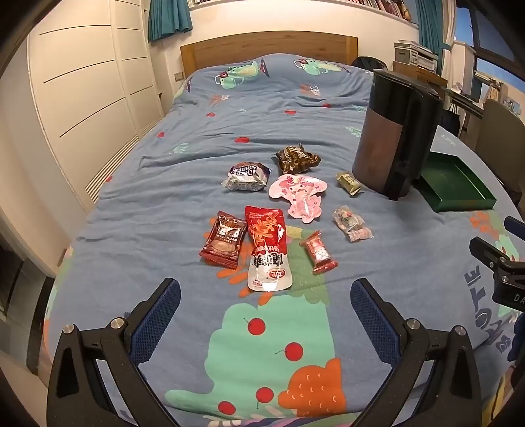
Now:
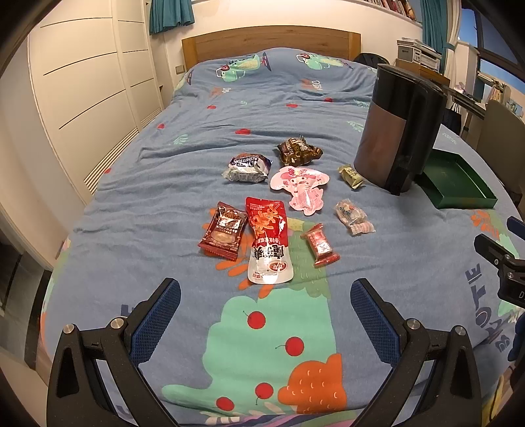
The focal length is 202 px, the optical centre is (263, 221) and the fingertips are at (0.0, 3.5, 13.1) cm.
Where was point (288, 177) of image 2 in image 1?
[287, 185]
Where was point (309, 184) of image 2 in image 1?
[307, 192]
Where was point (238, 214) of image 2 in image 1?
[238, 223]
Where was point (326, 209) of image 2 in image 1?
[324, 216]
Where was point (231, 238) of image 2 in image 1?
[231, 247]
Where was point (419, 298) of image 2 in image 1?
[418, 302]
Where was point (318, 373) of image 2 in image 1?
[317, 377]
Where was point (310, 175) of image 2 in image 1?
[309, 183]
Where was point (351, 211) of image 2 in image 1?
[349, 218]
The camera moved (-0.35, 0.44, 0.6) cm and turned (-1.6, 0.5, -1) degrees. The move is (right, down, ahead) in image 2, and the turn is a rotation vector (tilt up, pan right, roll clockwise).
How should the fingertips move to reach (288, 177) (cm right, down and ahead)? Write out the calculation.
Match in image 1: (287, 185)
Lens distortion: small
Corrected for the turn = (287, 185) rotated by (1.6, -0.5, 1) degrees = (286, 180)
Disparity in y = 180 - 177 = 3 px, too small to triangulate
Depth ≈ 35.5 cm
Right of the camera ≈ 4.6 cm
Down from the camera ≈ -7.9 cm
From the fingertips = (right, down, depth) - fingertips = (4.6, -7.9, 35.5) - (0.0, 3.5, 13.1) = (4.6, -11.4, 22.4) cm
Between the fingers? no
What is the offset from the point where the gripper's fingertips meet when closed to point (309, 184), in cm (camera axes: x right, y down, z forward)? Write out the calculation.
Match in image 1: (307, 192)
Lens distortion: small
Corrected for the turn = (307, 192) rotated by (1.6, -0.5, 1) degrees = (306, 187)
Disparity in x = 306 - 309 = -3 px, too small to triangulate
Depth ≈ 33.8 cm
Right of the camera ≈ 7.9 cm
Down from the camera ≈ -6.4 cm
From the fingertips = (right, down, depth) - fingertips = (7.9, -6.4, 33.8) - (0.0, 3.5, 13.1) = (7.9, -9.9, 20.7) cm
Between the fingers? no
